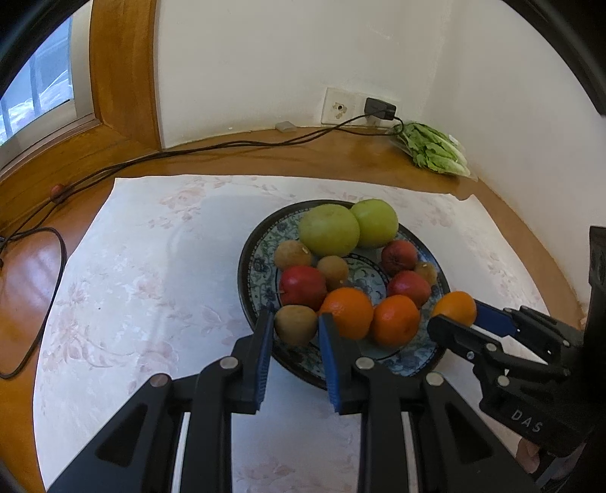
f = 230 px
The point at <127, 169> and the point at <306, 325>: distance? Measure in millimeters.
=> 348 mm.
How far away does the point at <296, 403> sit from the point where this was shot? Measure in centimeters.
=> 12.0 cm.
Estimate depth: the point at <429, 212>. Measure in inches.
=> 11.0 in.
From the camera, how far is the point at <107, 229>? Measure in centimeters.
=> 18.0 cm.
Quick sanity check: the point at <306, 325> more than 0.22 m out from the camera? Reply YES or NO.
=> NO.
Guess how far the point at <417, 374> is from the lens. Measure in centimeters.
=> 12.3 cm.
